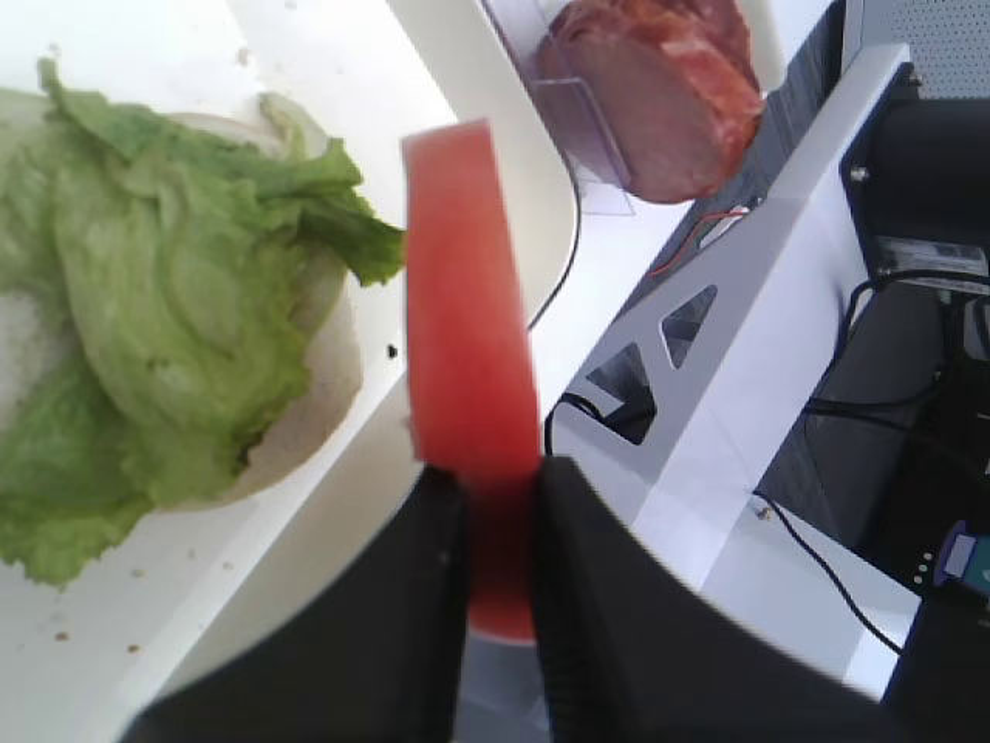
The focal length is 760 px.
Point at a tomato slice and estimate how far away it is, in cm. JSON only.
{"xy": [475, 410], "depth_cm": 10.3}
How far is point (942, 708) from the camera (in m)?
0.360
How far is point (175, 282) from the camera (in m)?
0.137
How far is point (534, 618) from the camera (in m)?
0.112
